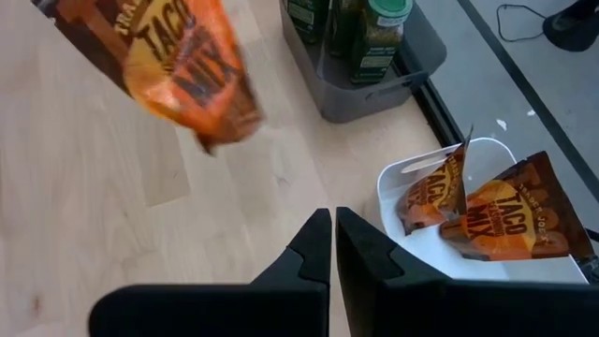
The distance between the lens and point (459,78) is 146 centimetres.
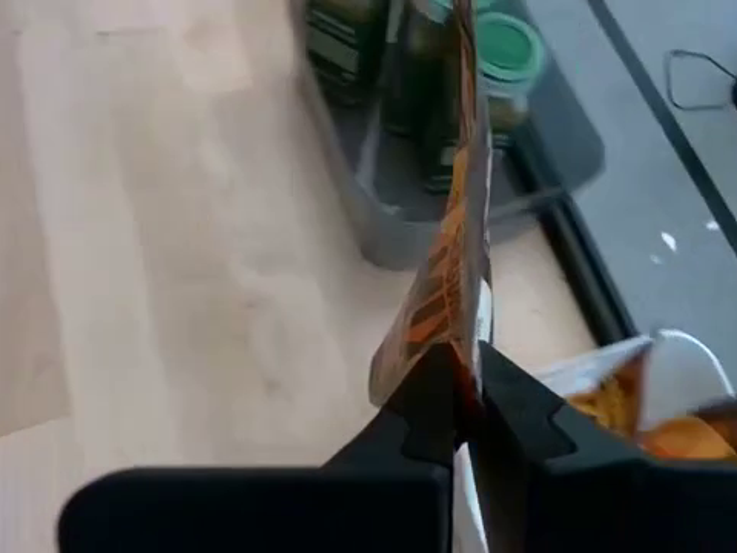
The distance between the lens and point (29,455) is 26 centimetres.
